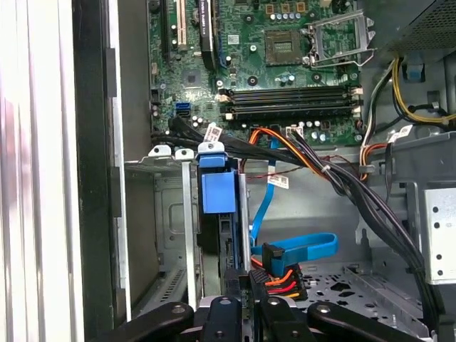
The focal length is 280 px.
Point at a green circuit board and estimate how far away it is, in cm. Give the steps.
Pixel: (247, 30)
Opposite edges: (150, 73), (358, 73)
Size in pixels = 358 − 150 = 208 px
Actual size ≈ 24.5 cm
Distance from the camera = focal length × actual size ÷ size in pixels = 280 × 24.5 ÷ 208 = 33.0 cm
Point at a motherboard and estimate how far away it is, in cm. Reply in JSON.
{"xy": [233, 62], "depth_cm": 33.4}
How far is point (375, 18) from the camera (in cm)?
30.0
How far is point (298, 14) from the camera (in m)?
0.328
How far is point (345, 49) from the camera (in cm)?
33.0
